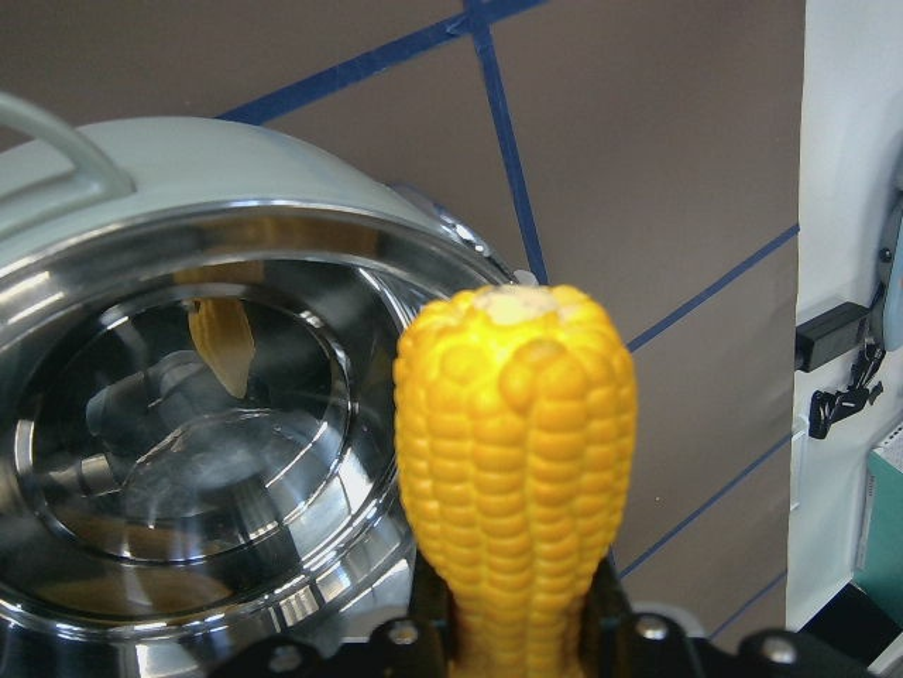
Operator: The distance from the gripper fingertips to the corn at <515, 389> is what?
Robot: Distance is 74 mm.
